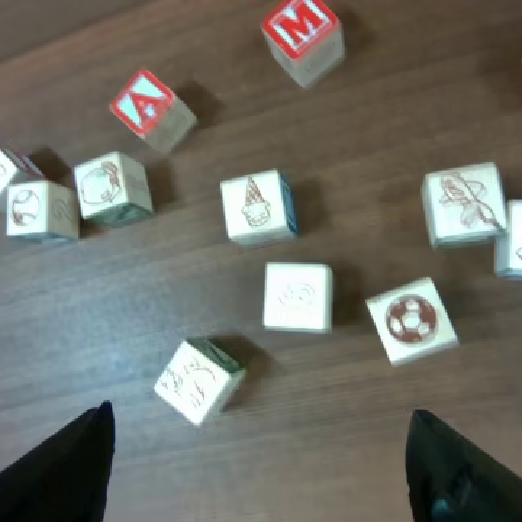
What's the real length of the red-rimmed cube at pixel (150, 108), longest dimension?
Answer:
About 1.6 in.
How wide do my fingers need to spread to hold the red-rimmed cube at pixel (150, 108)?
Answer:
About 1.1 in.
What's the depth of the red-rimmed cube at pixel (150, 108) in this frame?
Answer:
About 10.0 in.
